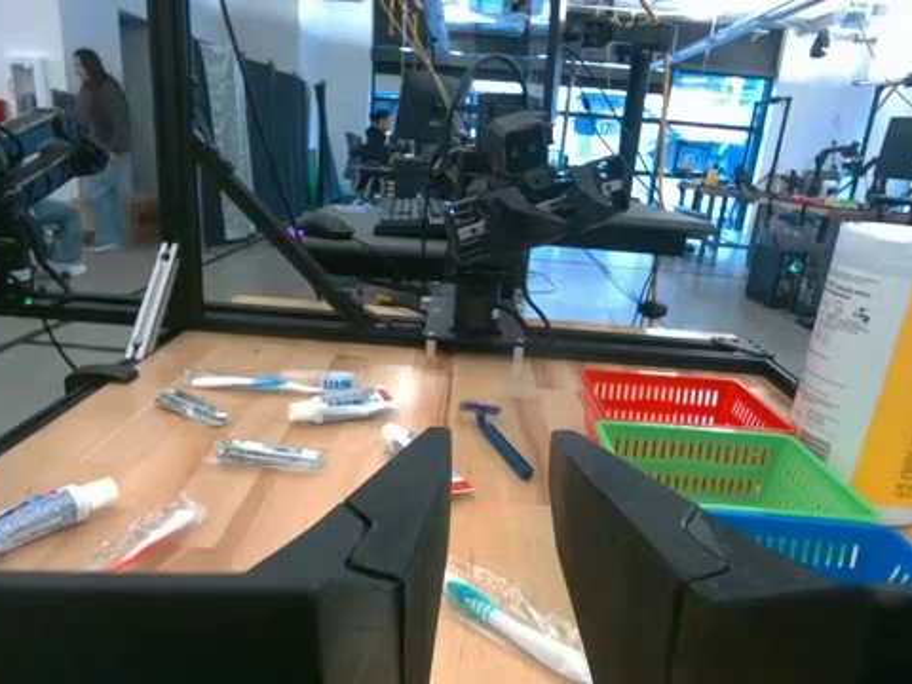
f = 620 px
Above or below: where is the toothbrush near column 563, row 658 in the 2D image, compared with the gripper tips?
In the 2D image, the toothbrush near column 563, row 658 is below the gripper tips.

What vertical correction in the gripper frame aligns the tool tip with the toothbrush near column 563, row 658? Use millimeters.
The TCP, moving up or down in gripper coordinates to center on the toothbrush near column 563, row 658, needs to go 196 millimeters down.

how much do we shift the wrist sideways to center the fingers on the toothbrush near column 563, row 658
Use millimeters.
Roughly 43 millimeters to the right for the toothbrush near column 563, row 658.

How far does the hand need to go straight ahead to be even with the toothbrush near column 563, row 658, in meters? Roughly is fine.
Close to 0.14 meters.

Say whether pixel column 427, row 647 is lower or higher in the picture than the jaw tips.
Pixel column 427, row 647 is lower in the picture.

